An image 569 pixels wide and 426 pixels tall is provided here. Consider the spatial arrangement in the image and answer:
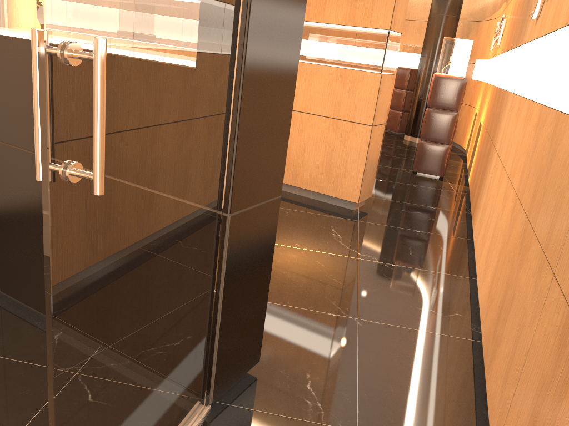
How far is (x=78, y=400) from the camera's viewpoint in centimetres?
126

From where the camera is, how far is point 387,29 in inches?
186

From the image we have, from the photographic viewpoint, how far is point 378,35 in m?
4.77

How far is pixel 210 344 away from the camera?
2.07m

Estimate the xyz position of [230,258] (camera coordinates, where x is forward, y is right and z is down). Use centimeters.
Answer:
(197, -21, 18)

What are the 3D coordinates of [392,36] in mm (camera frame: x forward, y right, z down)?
(4791, 1045, -1715)

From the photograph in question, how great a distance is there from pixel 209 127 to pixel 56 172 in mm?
674

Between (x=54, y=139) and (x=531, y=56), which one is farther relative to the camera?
(x=531, y=56)

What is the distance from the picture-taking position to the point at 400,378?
2597 mm

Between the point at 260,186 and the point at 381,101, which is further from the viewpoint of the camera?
the point at 381,101

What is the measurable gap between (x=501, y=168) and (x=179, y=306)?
2981 millimetres

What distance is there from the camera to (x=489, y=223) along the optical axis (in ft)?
12.3

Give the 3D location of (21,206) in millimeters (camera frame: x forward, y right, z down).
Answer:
(2521, -1343, -33)

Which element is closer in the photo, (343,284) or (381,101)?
(343,284)

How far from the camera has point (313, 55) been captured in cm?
514

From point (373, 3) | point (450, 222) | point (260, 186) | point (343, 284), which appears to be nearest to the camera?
point (260, 186)

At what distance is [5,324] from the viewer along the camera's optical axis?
260 centimetres

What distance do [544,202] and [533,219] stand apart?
15 centimetres

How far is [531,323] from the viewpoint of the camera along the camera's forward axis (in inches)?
73.5

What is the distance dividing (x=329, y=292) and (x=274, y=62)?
1954 mm

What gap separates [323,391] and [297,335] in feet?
1.61

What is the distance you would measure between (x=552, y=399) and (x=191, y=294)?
3.91 feet

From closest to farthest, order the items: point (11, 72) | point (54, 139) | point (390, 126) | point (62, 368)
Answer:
point (54, 139) → point (62, 368) → point (11, 72) → point (390, 126)
